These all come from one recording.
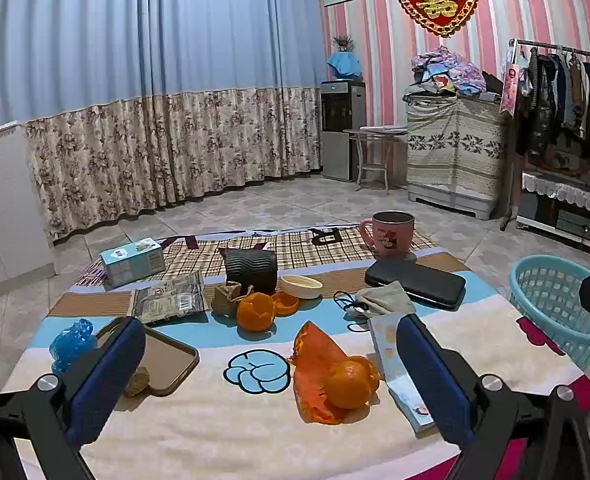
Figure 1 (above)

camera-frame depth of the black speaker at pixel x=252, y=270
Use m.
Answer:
0.425m
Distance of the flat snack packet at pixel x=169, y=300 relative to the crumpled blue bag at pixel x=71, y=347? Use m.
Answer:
0.168m
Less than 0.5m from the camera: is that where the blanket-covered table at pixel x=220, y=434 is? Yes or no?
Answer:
yes
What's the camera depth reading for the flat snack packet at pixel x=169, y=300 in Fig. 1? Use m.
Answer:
0.409m
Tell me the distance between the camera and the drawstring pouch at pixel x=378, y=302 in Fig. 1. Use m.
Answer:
0.378m
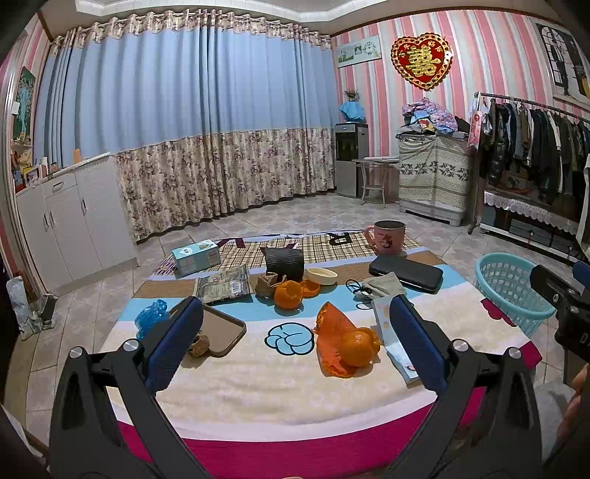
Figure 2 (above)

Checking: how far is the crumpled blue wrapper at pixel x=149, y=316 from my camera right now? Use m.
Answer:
0.284m
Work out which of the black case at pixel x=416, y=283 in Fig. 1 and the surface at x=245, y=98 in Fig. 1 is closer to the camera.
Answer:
the black case at pixel x=416, y=283 in Fig. 1
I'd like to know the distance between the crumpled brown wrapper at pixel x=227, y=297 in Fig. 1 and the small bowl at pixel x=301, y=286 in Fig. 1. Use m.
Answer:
0.101m
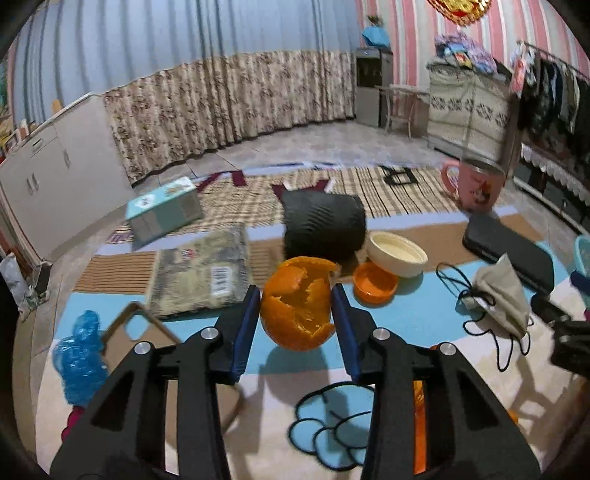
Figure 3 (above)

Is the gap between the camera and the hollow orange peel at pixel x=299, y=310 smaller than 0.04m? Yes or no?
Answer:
no
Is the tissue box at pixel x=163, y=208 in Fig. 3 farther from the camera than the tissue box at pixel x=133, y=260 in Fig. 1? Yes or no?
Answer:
no
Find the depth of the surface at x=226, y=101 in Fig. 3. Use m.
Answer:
1.860m
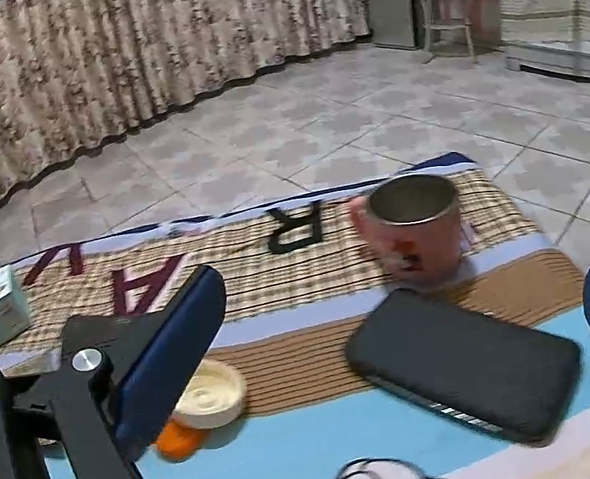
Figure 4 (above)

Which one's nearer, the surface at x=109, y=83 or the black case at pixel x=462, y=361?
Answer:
the black case at pixel x=462, y=361
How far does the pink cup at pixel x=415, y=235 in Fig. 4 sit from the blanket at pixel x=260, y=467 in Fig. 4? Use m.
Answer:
0.200m
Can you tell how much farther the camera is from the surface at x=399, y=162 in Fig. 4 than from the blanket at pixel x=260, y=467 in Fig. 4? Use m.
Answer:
1.203m
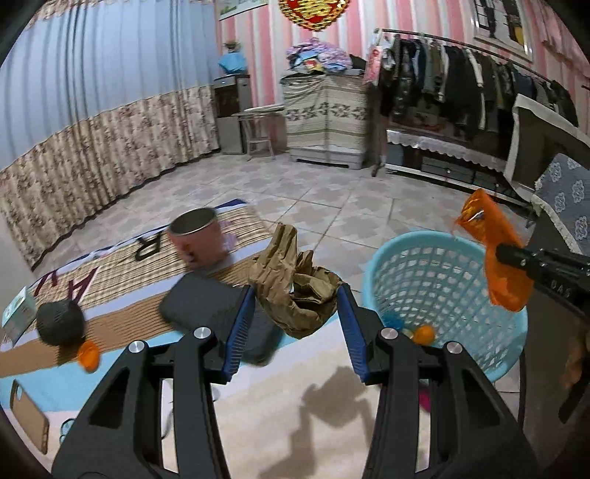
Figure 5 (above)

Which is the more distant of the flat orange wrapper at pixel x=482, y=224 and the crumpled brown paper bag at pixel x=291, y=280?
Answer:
the flat orange wrapper
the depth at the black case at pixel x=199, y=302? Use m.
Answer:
0.243m
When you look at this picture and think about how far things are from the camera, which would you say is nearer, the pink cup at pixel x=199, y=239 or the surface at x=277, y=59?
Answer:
the pink cup at pixel x=199, y=239
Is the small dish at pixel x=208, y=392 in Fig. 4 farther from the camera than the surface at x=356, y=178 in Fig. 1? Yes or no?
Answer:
no
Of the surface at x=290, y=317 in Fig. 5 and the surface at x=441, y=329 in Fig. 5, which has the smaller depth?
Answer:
the surface at x=290, y=317 in Fig. 5
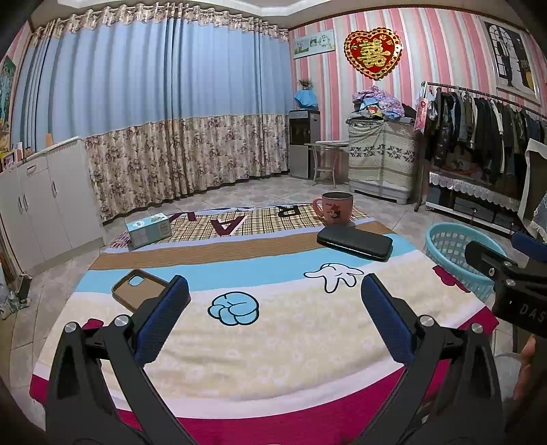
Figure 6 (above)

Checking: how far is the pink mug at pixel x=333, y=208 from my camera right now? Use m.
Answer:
0.481m
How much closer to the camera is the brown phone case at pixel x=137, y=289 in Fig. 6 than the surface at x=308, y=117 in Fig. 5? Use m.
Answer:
1.582m
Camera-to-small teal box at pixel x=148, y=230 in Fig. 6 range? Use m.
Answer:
0.438m
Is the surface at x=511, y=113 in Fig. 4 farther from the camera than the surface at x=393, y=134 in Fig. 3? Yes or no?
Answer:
no
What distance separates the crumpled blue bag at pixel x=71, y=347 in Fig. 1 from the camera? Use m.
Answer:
0.261m
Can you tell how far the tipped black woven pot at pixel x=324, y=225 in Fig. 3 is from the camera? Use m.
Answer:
0.189m
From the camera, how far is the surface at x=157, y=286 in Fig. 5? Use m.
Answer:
0.284m
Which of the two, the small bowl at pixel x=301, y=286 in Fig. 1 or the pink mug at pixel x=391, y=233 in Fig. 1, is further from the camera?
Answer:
the pink mug
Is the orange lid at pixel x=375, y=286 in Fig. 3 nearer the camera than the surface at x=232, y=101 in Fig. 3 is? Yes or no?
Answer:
yes
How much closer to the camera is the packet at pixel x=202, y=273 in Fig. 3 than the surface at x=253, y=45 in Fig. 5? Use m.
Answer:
1.828m
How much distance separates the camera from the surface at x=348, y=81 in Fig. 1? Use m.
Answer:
2.698m
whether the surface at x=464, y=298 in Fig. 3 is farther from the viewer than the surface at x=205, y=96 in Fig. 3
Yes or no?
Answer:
no
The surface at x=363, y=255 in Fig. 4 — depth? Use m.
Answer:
0.404m
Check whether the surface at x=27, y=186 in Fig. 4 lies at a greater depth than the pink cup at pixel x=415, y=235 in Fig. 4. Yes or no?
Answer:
yes
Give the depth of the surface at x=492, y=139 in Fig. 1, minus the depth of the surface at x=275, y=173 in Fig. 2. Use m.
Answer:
-1.075m
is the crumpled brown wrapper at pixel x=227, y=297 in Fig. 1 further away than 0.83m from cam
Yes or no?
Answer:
no
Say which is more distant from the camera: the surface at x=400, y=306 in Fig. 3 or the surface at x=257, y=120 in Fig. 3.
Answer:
the surface at x=257, y=120 in Fig. 3
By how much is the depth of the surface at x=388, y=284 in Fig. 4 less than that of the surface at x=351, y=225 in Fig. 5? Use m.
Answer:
0.872m
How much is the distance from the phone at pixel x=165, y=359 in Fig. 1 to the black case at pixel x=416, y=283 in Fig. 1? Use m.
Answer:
0.358m
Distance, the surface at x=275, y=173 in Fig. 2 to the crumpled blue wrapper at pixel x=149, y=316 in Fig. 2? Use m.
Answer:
2.692m
